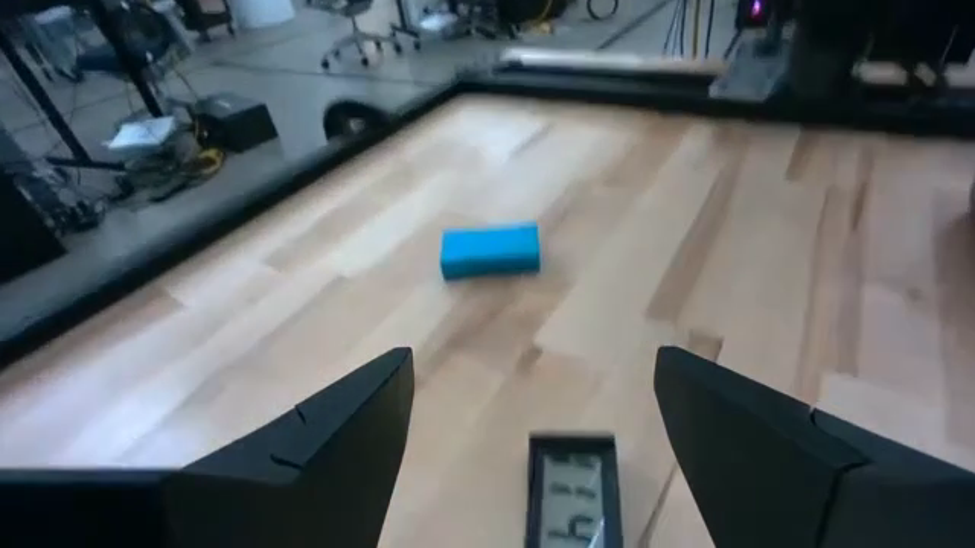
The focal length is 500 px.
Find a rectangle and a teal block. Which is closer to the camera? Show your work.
Rectangle: at (575, 490), depth ≈ 18.9 cm
Teal block: at (491, 251), depth ≈ 30.6 cm
Depths: 18.9 < 30.6
Closer: rectangle
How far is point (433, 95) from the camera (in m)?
0.559
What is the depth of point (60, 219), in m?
2.328
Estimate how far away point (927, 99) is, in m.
0.390
